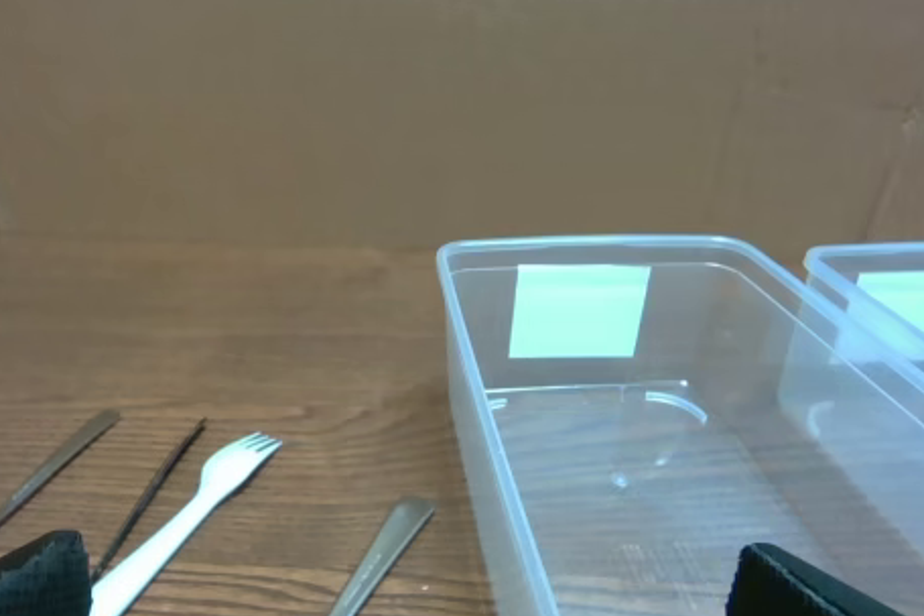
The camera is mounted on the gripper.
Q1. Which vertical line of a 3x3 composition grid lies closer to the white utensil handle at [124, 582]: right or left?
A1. left

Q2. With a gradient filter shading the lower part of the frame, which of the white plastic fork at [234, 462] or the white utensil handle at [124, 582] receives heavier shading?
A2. the white utensil handle

